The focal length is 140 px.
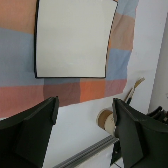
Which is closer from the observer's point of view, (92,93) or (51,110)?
(51,110)

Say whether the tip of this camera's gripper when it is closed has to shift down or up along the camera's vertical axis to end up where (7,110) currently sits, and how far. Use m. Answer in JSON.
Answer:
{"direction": "down", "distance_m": 0.034}

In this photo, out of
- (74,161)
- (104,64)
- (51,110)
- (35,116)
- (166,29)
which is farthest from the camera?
(166,29)

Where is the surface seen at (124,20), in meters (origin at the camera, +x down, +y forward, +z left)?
(-0.199, 0.423, -0.126)

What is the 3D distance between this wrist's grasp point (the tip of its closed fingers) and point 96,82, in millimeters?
274

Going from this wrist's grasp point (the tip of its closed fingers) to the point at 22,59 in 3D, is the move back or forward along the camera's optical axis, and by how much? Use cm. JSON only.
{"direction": "forward", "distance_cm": 11.9}

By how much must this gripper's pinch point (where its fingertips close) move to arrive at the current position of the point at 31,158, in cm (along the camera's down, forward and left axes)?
(3.2, -5.7, 3.6)

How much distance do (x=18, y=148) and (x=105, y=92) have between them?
15.53 inches

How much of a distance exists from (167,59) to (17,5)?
0.752 m

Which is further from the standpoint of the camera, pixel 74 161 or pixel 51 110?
pixel 74 161

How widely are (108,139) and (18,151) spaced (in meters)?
0.542

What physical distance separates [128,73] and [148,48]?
0.171 m

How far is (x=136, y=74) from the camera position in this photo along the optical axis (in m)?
0.580

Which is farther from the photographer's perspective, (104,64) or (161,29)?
(161,29)

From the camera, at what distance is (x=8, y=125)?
7.6 cm

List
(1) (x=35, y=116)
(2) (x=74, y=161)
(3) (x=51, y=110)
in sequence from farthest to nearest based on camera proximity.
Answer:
(2) (x=74, y=161) > (3) (x=51, y=110) > (1) (x=35, y=116)

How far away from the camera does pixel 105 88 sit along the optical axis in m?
0.452

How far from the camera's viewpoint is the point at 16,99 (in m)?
0.279

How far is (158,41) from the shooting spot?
25.43 inches

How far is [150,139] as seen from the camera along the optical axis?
60 mm

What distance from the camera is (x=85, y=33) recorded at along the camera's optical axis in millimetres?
346

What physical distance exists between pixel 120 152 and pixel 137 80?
1.149ft

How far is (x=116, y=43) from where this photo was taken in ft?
1.400

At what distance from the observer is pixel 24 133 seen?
83 mm

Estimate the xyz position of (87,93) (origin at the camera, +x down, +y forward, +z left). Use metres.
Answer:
(0.028, 0.404, -0.010)

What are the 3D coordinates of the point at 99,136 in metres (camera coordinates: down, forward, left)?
(0.197, 0.512, -0.058)

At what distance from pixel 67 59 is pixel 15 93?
137 millimetres
